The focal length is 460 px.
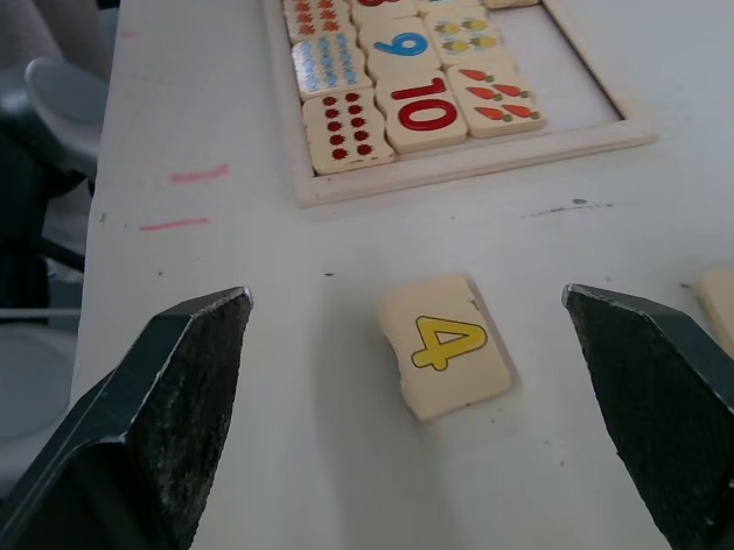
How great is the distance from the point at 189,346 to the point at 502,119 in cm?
13.6

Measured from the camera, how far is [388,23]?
19.1 cm

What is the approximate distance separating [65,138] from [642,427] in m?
0.407

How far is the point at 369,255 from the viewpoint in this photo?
0.144m

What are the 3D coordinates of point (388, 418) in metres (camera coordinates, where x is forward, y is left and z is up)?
(0.119, -0.005, -0.037)

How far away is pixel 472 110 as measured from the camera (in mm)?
164

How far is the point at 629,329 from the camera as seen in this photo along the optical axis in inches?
3.09

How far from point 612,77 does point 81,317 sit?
0.205 m

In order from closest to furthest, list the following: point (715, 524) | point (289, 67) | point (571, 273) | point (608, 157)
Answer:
1. point (715, 524)
2. point (571, 273)
3. point (608, 157)
4. point (289, 67)

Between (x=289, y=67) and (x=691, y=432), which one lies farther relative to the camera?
(x=289, y=67)

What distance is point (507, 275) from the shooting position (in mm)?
137

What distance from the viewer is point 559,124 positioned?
16.5 centimetres

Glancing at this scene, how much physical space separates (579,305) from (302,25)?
0.548 feet

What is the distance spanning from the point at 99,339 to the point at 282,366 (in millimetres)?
56

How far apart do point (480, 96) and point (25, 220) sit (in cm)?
29.5

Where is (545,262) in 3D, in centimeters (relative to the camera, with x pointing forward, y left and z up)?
(13.9, -5.4, 0.4)

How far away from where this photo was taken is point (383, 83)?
6.84 inches

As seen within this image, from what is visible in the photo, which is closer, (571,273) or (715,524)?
(715,524)

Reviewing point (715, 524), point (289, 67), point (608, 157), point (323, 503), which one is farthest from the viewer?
point (289, 67)

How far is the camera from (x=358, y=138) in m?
0.160

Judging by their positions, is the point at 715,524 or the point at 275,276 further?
the point at 275,276

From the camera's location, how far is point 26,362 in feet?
0.844

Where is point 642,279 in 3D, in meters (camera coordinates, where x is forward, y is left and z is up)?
(0.135, -0.082, -0.001)
